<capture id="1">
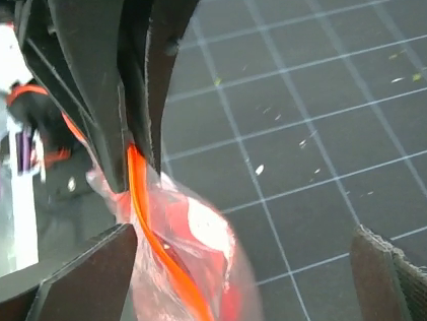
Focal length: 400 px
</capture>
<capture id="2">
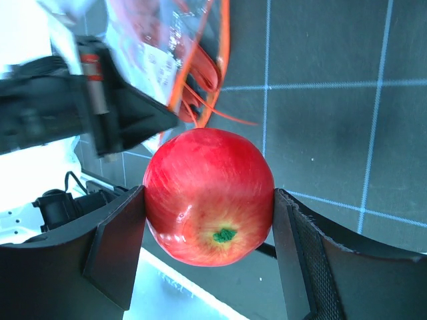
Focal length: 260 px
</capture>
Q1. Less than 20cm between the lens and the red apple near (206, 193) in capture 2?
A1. yep

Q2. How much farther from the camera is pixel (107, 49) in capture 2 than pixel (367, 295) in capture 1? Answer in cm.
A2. 7.9

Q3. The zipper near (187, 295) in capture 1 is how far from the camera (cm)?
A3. 17.2

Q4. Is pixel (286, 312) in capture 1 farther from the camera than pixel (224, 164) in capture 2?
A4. yep

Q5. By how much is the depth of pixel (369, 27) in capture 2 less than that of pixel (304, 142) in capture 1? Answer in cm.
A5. 36.9

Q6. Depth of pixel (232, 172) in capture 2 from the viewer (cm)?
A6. 12.4

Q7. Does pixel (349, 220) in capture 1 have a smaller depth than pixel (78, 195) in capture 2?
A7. yep

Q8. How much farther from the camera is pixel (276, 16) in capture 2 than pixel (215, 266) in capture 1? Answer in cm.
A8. 6.2

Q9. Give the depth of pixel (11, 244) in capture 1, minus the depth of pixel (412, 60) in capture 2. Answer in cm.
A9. 33.6

